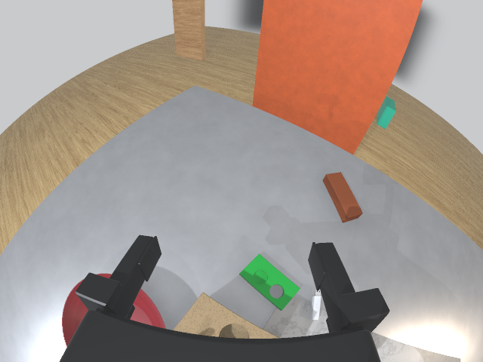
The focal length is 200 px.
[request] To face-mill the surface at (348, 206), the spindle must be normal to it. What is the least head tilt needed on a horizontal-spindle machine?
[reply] 89 deg.
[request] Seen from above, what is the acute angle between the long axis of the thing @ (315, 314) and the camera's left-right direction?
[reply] 79 deg.
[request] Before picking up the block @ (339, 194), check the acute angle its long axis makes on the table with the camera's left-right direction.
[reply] 78 deg.
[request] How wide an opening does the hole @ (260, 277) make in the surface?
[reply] 2.1cm.
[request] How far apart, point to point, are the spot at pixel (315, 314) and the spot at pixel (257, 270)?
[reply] 10.4cm.
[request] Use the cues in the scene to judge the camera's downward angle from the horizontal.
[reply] 53 deg.
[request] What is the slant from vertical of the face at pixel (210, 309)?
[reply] 90 deg.
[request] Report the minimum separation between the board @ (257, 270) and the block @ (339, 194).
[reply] 14.3cm.
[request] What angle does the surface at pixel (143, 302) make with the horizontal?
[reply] 53 deg.
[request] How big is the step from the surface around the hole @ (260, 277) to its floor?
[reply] 0.4cm.
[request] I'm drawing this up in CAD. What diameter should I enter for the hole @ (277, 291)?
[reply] 2.1cm.
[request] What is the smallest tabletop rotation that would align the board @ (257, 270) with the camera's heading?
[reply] 51 deg.
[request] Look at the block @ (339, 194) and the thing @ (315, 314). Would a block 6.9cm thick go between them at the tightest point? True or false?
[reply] True.
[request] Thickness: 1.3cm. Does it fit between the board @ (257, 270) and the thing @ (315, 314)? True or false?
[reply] True.
